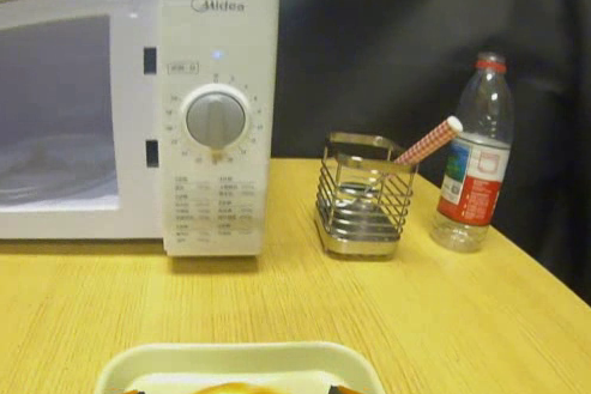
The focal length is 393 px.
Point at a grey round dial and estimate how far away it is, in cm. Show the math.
Position in the image: (216, 119)
Edge pixels: (185, 120), (246, 120)
Size in pixels = 246 - 185 = 61 px
True size ≈ 4.0 cm
Distance = focal length * true size / size in pixels = 393 * 4.0 / 61 = 25.8 cm
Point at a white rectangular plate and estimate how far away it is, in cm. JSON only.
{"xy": [236, 366], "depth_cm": 21.0}
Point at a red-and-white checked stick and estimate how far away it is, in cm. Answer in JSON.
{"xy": [428, 142], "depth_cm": 26.6}
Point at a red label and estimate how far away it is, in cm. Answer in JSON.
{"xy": [476, 156], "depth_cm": 30.1}
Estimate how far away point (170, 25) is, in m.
0.20
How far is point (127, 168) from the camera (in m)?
0.27
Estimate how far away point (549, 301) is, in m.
0.26
